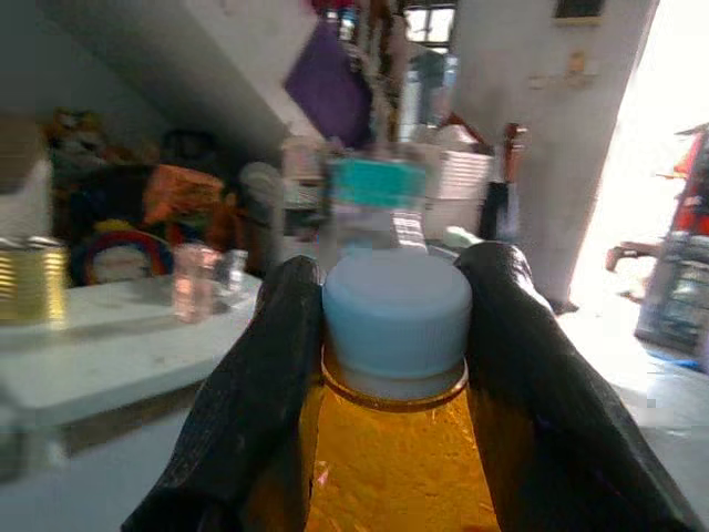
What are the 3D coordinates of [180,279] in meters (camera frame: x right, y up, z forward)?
(-0.410, -0.044, 1.052)

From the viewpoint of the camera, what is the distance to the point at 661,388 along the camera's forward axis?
49.0cm

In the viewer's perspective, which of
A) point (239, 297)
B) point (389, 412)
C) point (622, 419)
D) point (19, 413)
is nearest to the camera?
point (622, 419)

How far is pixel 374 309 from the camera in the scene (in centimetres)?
7.4

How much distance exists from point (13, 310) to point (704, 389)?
3.984ft

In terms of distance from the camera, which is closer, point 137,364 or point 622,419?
point 622,419

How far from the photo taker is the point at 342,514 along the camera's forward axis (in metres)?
0.088

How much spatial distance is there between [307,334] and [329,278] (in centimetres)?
1.5

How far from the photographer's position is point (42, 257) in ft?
3.156

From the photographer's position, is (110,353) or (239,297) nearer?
(110,353)

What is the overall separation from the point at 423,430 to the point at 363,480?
0.016 m

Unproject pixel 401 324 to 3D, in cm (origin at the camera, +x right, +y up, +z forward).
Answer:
(0.8, -1.0, 7.3)

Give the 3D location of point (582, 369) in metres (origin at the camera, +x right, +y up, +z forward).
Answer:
(0.032, -0.015, 0.063)

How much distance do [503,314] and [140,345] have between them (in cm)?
101.6

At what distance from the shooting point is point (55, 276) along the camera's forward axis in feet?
3.251

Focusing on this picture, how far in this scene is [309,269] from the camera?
88 mm

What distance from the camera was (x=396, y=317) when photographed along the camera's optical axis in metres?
0.073

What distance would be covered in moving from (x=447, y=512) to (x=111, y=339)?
1031 millimetres

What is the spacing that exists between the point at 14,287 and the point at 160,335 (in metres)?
0.312

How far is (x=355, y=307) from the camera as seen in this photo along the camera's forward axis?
7.6 cm

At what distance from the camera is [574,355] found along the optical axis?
0.212ft

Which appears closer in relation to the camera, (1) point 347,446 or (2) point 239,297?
(1) point 347,446

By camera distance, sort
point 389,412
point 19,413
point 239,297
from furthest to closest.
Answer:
1. point 239,297
2. point 19,413
3. point 389,412
